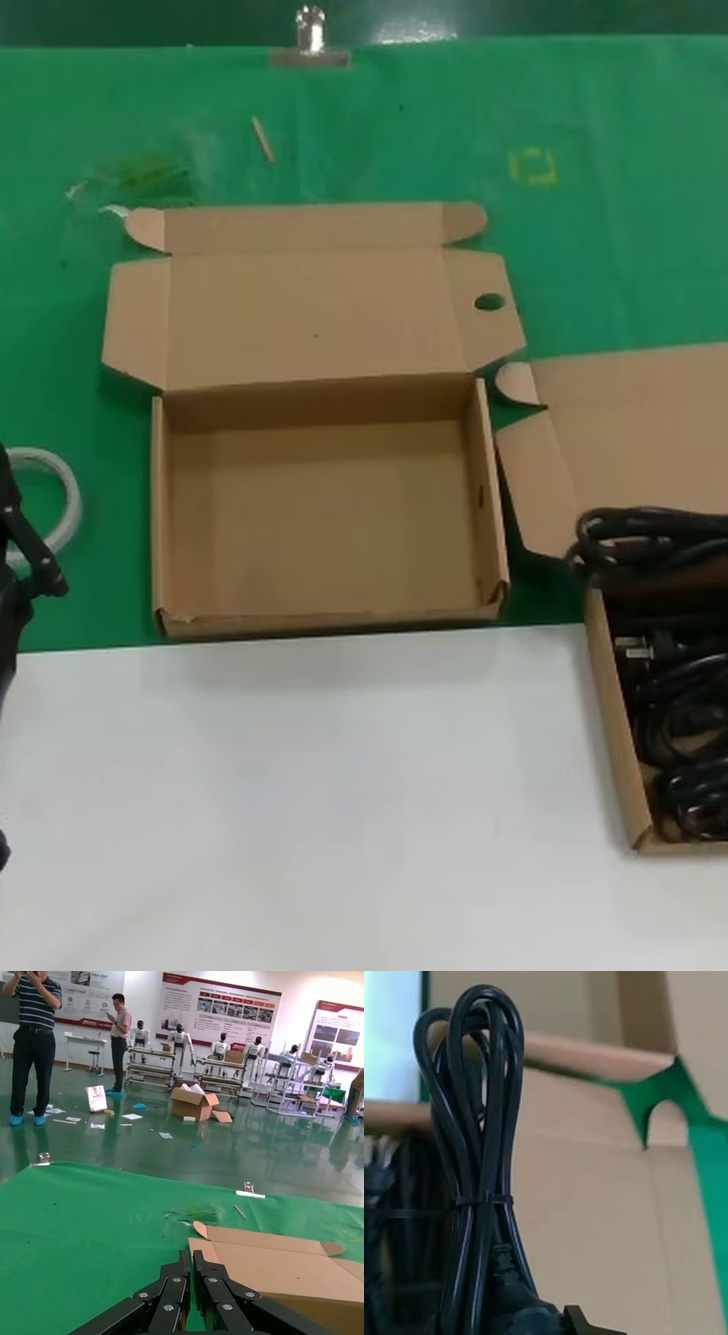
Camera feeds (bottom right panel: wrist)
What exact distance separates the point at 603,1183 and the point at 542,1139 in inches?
2.41

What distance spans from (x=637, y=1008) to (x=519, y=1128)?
0.18 metres

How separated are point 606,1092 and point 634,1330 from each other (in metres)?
0.17

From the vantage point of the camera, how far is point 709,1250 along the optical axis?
434 mm

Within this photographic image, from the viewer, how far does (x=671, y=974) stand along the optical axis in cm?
43.0

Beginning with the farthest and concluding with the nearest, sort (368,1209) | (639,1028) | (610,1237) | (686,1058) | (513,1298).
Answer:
(639,1028)
(686,1058)
(610,1237)
(368,1209)
(513,1298)

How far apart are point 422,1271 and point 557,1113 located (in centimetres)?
14.4

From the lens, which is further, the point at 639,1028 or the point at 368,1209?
the point at 639,1028

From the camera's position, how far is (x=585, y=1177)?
37.0 centimetres

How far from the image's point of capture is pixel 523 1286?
0.489ft

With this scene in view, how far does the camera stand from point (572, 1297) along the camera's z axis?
1.087 ft

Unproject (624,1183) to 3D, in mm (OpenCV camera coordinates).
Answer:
(58, 22, 398)

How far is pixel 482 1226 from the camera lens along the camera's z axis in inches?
5.94

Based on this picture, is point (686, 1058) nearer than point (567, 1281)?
No

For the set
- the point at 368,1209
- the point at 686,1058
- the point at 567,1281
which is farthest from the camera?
the point at 686,1058

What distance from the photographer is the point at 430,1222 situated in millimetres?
309

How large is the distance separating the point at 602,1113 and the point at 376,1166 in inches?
7.24

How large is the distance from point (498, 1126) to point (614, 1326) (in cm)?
23.1

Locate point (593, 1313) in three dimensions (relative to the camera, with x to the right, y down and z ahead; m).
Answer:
(0.029, 0.102, 0.340)

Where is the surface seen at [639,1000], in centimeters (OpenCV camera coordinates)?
(7.8, -12.9, 44.4)

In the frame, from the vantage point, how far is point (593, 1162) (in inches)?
14.98

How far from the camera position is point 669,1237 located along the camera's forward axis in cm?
41.5
